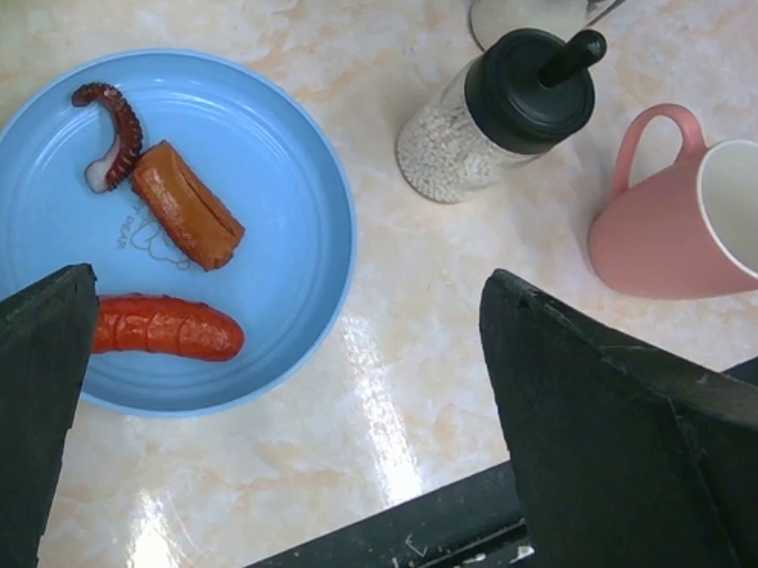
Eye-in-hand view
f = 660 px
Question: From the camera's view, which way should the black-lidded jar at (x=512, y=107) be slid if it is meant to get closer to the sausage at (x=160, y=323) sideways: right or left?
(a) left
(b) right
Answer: (a) left

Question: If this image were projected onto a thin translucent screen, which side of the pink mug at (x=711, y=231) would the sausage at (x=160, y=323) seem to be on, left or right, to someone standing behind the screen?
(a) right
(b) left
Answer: (a) right

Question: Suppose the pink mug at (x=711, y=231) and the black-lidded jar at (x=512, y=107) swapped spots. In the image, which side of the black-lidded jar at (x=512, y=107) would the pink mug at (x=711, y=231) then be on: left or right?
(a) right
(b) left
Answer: (b) left

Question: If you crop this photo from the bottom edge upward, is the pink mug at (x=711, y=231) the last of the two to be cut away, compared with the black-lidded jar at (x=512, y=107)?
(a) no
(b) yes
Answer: (a) no

